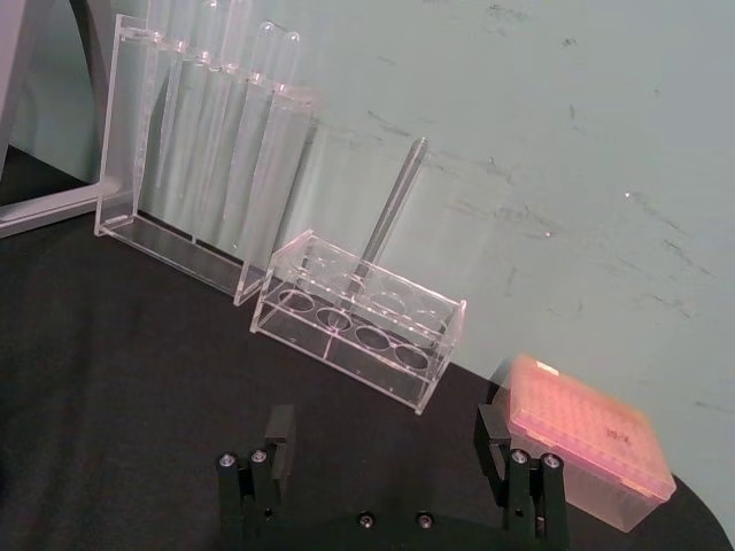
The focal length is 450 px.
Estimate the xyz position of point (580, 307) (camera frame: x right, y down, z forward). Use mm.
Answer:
(183, 26, 382)

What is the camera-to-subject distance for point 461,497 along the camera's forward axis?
307mm

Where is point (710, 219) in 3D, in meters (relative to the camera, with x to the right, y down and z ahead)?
(0.255, -0.041, 0.330)

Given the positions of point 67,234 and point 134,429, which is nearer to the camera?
point 134,429

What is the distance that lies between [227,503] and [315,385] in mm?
220

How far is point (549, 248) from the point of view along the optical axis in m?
0.37

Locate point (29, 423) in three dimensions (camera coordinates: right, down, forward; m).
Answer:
(-0.181, 0.080, 0.242)

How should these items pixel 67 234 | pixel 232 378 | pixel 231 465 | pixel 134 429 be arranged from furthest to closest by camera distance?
pixel 67 234
pixel 232 378
pixel 134 429
pixel 231 465

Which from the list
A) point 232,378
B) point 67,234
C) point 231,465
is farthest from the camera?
point 67,234

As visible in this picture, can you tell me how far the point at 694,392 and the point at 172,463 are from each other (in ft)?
1.34

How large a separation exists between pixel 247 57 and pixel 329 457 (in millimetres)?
295

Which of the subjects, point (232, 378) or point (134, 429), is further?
point (232, 378)

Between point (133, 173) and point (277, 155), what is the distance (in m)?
0.14

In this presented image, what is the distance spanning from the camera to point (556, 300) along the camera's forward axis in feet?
1.26

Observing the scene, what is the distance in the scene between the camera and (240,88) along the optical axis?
39.0 centimetres

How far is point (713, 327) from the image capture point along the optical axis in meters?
0.36

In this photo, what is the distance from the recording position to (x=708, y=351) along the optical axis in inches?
14.34

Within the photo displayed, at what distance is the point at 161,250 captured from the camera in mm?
417

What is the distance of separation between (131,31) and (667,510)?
0.57 meters

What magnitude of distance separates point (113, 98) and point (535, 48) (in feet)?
1.07

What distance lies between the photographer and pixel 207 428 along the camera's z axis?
0.918 feet

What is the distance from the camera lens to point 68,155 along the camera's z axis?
19.16 inches
